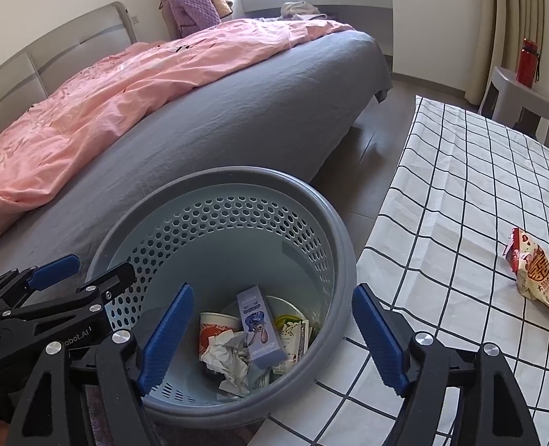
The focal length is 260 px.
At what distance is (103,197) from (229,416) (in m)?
0.300

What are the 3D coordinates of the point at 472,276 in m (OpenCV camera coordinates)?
(0.180, 0.050, 0.179)

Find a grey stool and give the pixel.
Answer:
[524,103]

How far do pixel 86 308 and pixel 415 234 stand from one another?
0.258m

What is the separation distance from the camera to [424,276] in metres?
0.189

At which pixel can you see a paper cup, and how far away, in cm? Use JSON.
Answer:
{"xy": [213, 330], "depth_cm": 36.5}

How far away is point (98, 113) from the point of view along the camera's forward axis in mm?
429

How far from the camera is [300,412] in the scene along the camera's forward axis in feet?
0.447

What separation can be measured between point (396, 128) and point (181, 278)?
4.097ft

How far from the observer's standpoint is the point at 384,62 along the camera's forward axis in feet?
2.886

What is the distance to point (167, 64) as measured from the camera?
18.96 inches

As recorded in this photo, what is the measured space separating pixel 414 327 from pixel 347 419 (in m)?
0.085

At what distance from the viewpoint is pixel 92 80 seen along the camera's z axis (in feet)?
3.651

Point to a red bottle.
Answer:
[528,63]

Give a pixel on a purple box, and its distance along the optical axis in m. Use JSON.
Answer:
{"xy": [259, 324], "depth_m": 0.361}

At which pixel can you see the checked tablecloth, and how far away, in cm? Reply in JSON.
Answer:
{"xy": [461, 199], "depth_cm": 23.5}

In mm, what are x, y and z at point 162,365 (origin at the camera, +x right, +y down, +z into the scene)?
(-40, 51, 75)

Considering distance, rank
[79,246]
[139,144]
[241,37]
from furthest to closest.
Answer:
[241,37]
[139,144]
[79,246]

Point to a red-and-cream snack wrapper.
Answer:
(537,274)

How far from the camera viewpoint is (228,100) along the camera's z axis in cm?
41.1

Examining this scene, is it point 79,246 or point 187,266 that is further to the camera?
point 187,266

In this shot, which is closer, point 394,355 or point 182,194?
point 394,355

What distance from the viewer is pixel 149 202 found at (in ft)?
0.924
